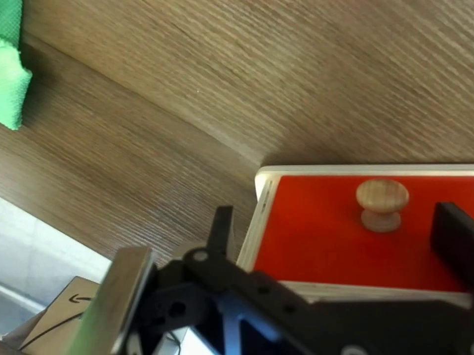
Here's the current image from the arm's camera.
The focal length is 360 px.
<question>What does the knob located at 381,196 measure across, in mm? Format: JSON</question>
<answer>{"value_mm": 21}</answer>
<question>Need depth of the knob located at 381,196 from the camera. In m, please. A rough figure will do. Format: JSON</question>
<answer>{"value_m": 0.18}</answer>
